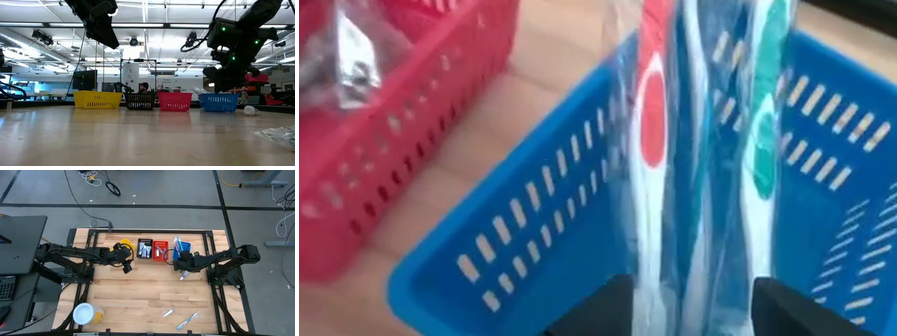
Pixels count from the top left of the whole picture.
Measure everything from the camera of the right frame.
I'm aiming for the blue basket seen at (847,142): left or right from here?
right

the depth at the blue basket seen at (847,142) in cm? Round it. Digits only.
18

